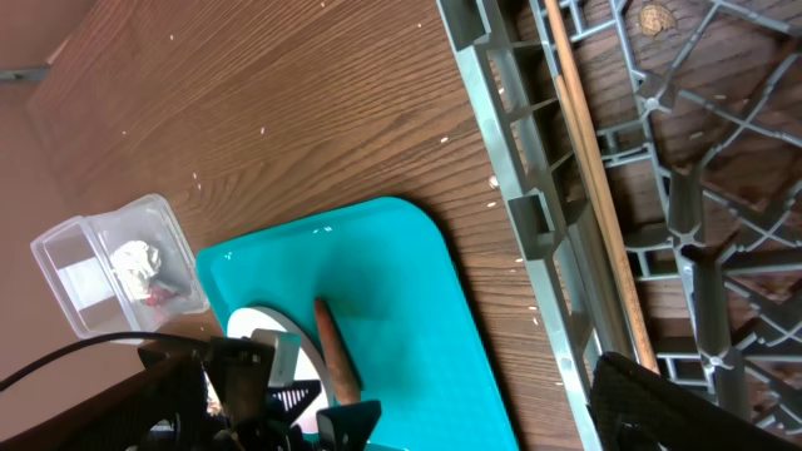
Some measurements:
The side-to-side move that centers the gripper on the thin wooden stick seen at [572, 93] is 9.4 centimeters to the right.
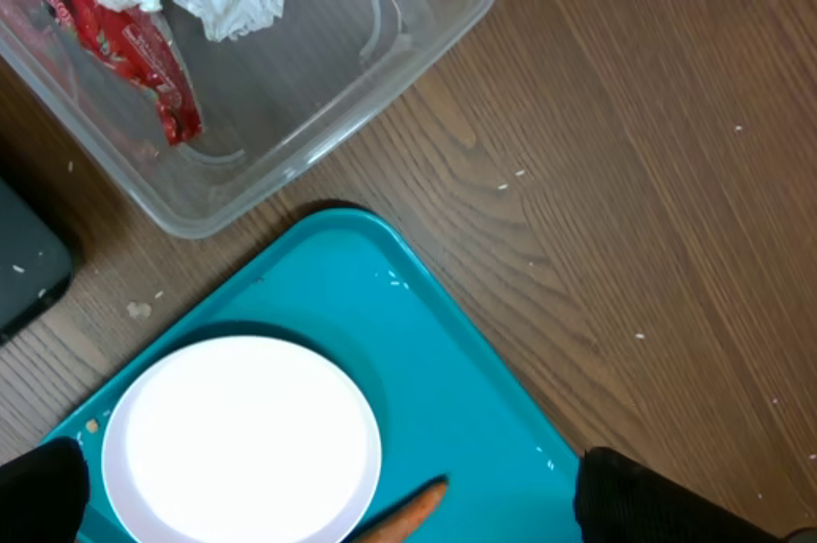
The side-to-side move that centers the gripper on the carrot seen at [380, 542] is 3.4 centimeters to the right.
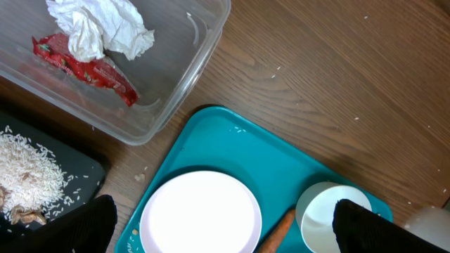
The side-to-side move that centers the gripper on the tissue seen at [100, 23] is 14.8 centimeters to the left.
